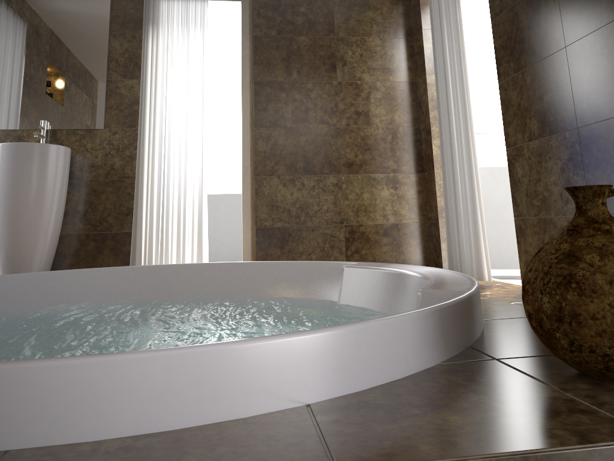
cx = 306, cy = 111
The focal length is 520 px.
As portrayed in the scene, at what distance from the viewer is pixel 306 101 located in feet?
12.8

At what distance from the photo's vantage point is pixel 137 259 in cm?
342

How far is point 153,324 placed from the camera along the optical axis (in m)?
1.52

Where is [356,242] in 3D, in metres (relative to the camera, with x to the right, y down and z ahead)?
(0.35, 0.94, 3.71)

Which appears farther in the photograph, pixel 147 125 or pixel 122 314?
pixel 147 125

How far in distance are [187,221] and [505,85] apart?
2237mm

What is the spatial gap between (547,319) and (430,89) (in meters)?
3.19

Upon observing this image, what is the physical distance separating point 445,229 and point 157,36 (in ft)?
8.14

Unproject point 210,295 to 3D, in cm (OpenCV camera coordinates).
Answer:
(-40, 76, 215)

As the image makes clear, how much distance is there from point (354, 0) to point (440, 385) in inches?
143

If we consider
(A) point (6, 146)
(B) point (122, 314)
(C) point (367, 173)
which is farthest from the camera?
(C) point (367, 173)

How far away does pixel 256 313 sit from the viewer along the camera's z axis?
1.68 metres

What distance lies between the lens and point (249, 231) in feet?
12.2

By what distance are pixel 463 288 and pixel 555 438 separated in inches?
22.8

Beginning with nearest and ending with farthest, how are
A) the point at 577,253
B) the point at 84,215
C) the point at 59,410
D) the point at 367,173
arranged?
the point at 59,410, the point at 577,253, the point at 84,215, the point at 367,173

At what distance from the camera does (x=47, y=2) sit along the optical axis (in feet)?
12.4

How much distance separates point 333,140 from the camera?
385cm

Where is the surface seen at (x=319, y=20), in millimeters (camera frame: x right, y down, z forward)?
(96, -706, 4051)

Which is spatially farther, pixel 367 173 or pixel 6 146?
pixel 367 173

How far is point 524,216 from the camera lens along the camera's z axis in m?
2.56

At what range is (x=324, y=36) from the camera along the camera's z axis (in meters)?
4.03

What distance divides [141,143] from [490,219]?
2459mm

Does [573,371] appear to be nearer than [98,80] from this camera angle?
Yes
